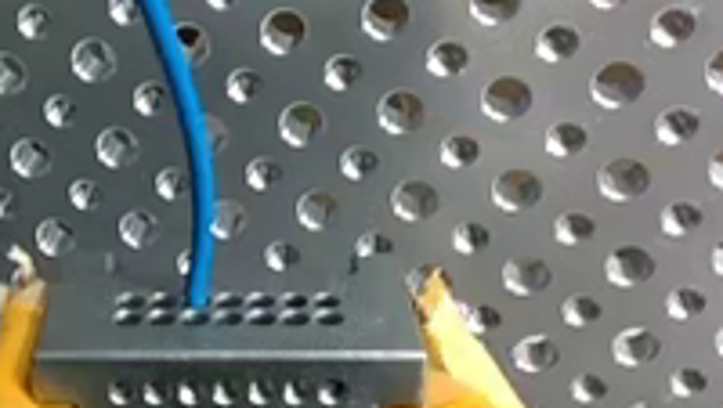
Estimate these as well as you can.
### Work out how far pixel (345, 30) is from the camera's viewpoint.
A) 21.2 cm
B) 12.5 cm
A

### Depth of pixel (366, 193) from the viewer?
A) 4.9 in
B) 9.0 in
B

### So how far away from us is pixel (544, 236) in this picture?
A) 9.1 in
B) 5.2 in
A

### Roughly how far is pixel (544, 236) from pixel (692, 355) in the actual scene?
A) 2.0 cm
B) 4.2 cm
B

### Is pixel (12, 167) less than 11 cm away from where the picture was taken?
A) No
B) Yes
A

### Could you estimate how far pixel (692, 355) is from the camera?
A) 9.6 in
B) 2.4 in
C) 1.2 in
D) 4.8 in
A

